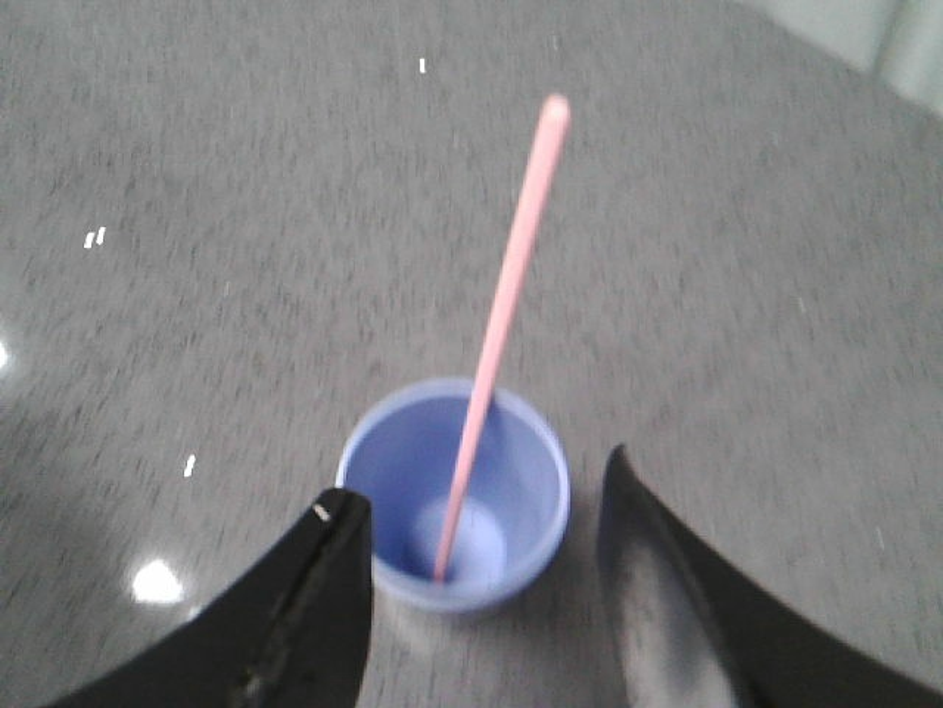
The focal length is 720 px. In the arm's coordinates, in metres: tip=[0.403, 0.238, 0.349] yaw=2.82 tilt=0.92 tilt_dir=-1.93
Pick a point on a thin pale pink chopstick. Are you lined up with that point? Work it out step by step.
Thin pale pink chopstick: pixel (554, 114)
Where the gripper would land if lowered vertically: (467, 699)
Error right in the picture ≈ 0.021 m
Error up in the picture ≈ 0.103 m
Picture right, in the arm's axes = (cos(yaw), sin(yaw)) = (cos(2.82), sin(2.82)) = (-0.949, 0.316)
Picture up, in the arm's axes = (-sin(yaw), cos(yaw)) = (-0.316, -0.949)
Move = error right × picture right + error up × picture up = 0.021 × (-0.949, 0.316) + 0.103 × (-0.316, -0.949) = (-0.052, -0.091) m
Goal = tip + move = (0.403, 0.238) + (-0.052, -0.091) = (0.351, 0.147) m
Distance to move = √((-0.052)² + (-0.091)²) = 0.105 m
Lined up (within 0.02 m)? 0.105 ≥ 0.02, so no
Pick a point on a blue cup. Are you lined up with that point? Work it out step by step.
Blue cup: pixel (398, 460)
Where the gripper would land if lowered vertically: (467, 699)
Error right in the picture ≈ -0.026 m
Error up in the picture ≈ 0.076 m
Picture right, in the arm's axes = (cos(yaw), sin(yaw)) = (cos(2.82), sin(2.82)) = (-0.949, 0.316)
Picture up, in the arm's axes = (-sin(yaw), cos(yaw)) = (-0.316, -0.949)
Move = error right × picture right + error up × picture up = -0.026 × (-0.949, 0.316) + 0.076 × (-0.316, -0.949) = (0.001, -0.080) m
Goal = tip + move = (0.403, 0.238) + (0.001, -0.080) = (0.404, 0.158) m
Distance to move = √(0.001² + (-0.080)²) = 0.080 m
Lined up (within 0.02 m)? 0.080 ≥ 0.02, so no
